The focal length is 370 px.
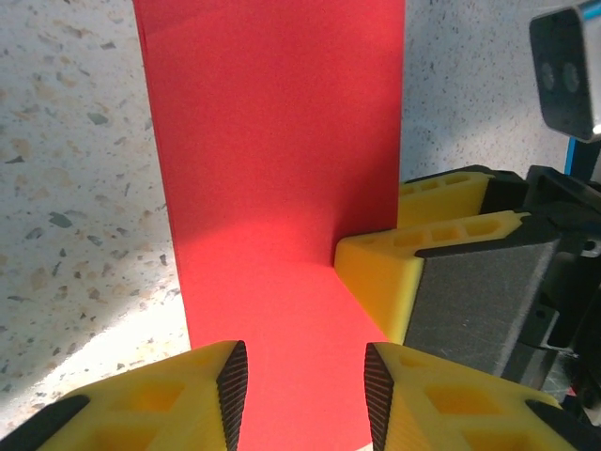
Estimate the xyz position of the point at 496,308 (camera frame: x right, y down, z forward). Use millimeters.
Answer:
(59, 25, 110)

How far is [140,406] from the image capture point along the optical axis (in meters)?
0.067

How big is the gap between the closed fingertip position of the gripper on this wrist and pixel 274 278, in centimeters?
4.5

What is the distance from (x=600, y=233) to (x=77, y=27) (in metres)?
0.146

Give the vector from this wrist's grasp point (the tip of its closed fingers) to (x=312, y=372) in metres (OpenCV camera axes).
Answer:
(0.004, 0.029, 0.064)

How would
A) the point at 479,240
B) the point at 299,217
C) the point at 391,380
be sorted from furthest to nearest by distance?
the point at 299,217 → the point at 479,240 → the point at 391,380

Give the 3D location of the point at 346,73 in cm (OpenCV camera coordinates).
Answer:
(1.6, -5.3, 12.7)

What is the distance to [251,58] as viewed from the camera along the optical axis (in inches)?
4.34

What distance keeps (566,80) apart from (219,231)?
0.411ft

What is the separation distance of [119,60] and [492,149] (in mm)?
277

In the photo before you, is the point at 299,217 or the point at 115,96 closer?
the point at 115,96

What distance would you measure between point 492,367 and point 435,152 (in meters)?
0.136

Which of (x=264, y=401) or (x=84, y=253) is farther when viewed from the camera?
(x=264, y=401)

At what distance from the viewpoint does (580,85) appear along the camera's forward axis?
115 mm

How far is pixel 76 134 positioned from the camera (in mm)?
87

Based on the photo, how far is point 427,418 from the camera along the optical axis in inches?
2.24

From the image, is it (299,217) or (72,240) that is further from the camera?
(299,217)

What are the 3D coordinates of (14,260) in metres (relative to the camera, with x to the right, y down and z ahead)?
(-0.066, 0.008, 0.083)

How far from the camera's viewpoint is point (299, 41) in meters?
0.116

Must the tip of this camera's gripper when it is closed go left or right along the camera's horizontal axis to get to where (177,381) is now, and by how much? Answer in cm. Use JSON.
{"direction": "left", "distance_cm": 2.5}

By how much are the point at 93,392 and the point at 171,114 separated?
0.071 m

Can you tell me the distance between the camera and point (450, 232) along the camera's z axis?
4.78 inches

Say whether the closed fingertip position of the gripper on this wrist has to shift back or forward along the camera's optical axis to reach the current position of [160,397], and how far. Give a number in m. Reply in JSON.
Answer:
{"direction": "back", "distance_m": 0.023}

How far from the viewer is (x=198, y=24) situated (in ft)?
0.329

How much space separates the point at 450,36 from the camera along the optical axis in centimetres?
20.6

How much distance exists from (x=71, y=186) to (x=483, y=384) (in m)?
0.100

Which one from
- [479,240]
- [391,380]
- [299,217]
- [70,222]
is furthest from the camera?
[299,217]
